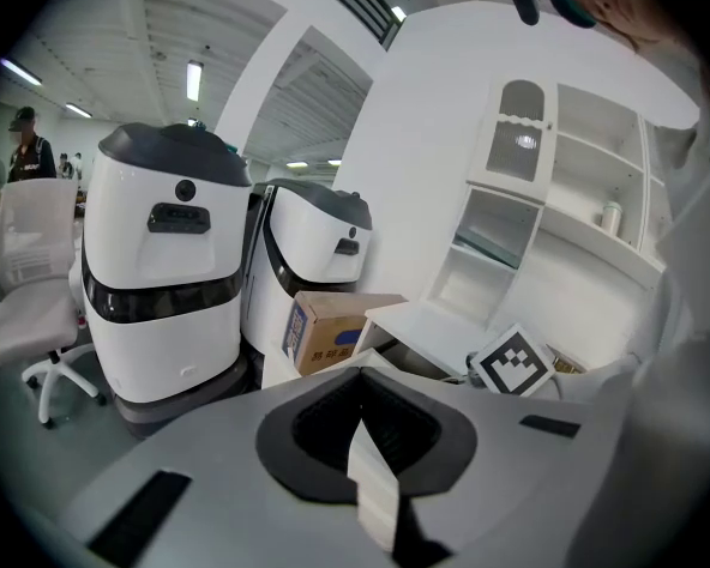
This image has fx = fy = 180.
How far from the camera would you say the point at column 475, row 270 is?
1) 161 cm 2) 36 cm 3) 76 cm
-> 3
Who is nearer to the camera, the point at column 322, row 336 or the point at column 350, row 302?
1) the point at column 350, row 302 2) the point at column 322, row 336
-> 2
Please tell me the depth of the point at column 378, row 177 as seen from the camera.
1) 286 cm 2) 113 cm 3) 180 cm 4) 453 cm
-> 2
distance from camera to the point at column 353, row 332?
1) 111 cm 2) 61 cm
-> 2
